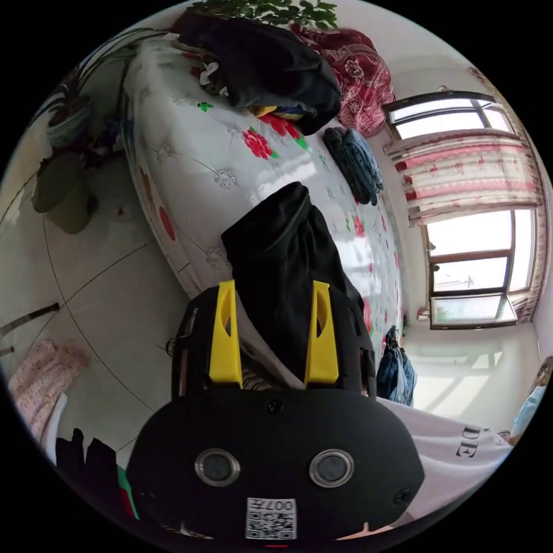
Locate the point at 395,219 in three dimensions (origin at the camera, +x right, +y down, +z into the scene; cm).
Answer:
(179.9, -97.2, 203.7)

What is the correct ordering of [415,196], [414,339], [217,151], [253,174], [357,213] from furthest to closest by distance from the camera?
1. [414,339]
2. [415,196]
3. [357,213]
4. [253,174]
5. [217,151]

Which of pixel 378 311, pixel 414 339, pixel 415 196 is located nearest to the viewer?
pixel 378 311

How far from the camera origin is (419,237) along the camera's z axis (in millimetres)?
1938

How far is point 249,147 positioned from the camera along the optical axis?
30.7cm

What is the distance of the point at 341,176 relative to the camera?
727mm

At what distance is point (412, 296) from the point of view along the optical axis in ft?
8.48

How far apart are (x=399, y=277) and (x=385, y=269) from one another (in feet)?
4.58

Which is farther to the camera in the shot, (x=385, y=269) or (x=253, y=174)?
(x=385, y=269)

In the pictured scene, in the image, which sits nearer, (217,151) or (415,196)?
(217,151)

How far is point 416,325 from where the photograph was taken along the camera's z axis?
277.0cm

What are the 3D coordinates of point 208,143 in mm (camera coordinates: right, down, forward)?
(-144, -278, 235)

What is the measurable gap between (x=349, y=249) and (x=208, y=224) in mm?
603

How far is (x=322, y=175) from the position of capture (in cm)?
55.9

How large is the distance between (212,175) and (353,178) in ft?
2.75

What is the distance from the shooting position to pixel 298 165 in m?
0.45

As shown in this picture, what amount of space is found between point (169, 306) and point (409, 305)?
388.4 centimetres

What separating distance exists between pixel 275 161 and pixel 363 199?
28.41 inches

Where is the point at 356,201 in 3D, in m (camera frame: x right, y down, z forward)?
(0.463, -0.484, 0.844)

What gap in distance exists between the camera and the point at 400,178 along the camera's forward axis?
1.63 m

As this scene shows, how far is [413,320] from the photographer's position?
2.79m

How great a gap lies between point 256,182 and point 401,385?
1735 millimetres
